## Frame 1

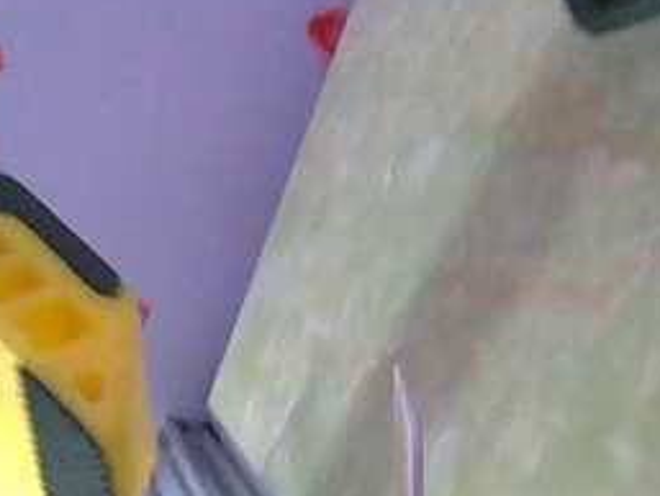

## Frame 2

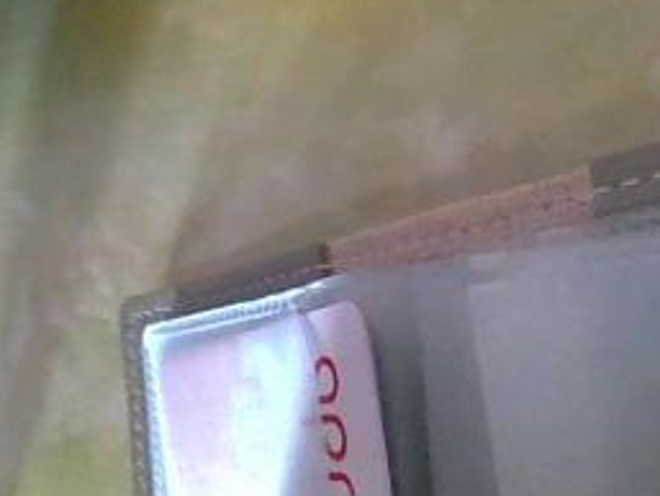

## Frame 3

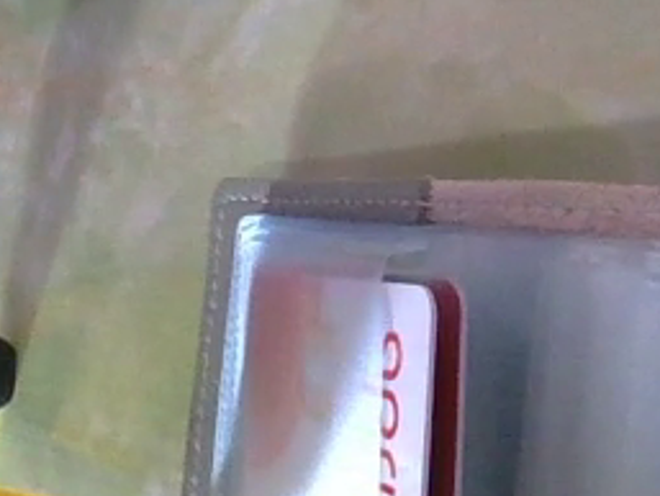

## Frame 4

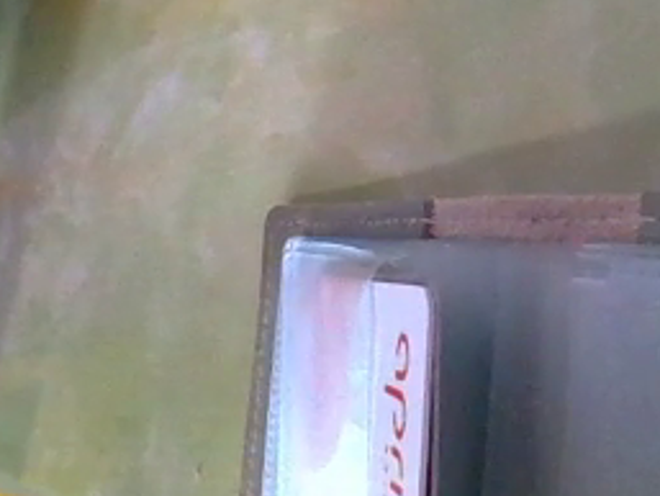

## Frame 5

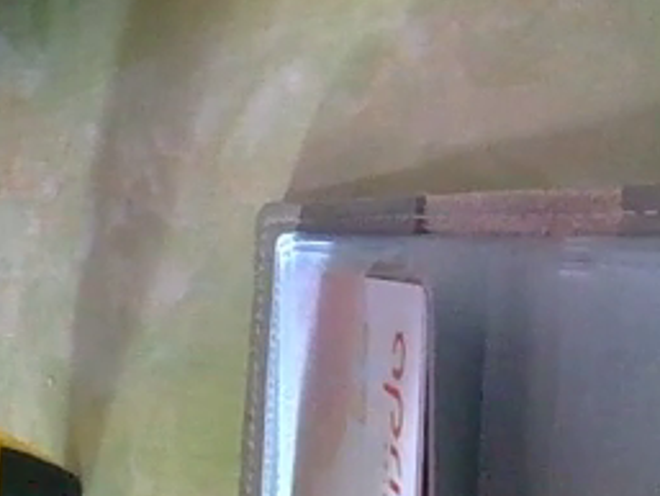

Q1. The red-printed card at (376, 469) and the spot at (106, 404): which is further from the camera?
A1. the spot at (106, 404)

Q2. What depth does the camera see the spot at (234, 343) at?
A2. 7.8 inches

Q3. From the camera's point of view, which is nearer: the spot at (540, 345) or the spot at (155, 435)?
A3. the spot at (540, 345)

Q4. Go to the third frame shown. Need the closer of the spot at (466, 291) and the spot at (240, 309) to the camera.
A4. the spot at (466, 291)

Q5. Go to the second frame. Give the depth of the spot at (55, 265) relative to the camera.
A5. 7.5 inches

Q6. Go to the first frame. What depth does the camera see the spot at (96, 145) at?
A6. 29.3 inches

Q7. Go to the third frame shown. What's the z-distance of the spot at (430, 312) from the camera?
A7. 4.1 inches

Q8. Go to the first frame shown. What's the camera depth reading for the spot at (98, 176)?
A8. 29.3 inches

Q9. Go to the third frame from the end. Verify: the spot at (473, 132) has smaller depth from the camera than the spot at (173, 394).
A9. yep

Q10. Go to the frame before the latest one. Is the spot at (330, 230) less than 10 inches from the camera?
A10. yep

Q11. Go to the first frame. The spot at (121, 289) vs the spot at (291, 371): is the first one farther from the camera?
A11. nope

